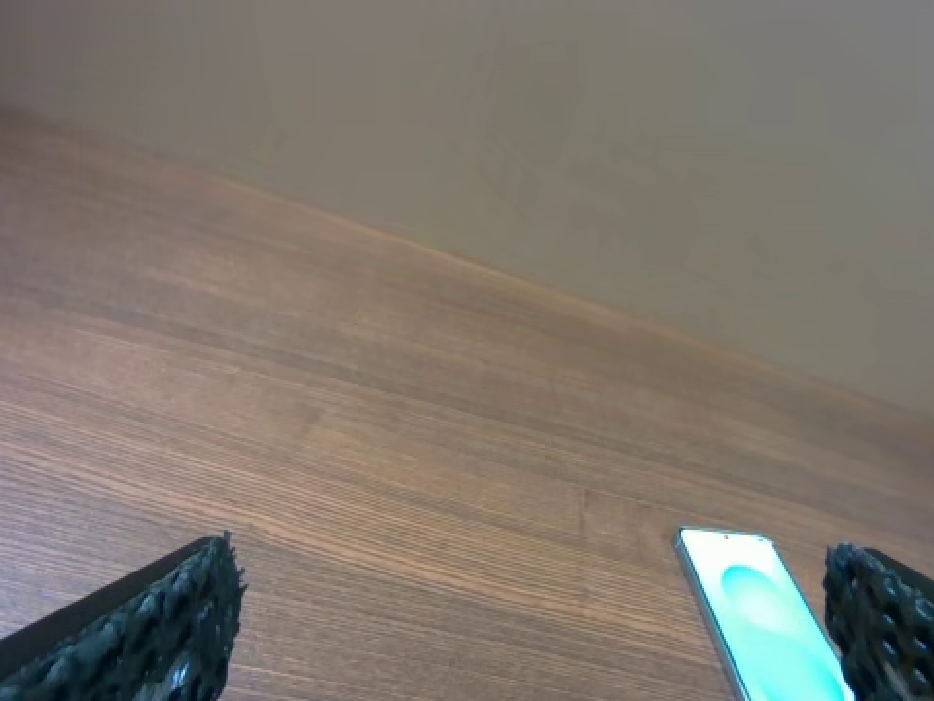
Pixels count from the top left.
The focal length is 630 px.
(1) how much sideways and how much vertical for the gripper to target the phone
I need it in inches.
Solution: 4.6 inches right, 8.1 inches down
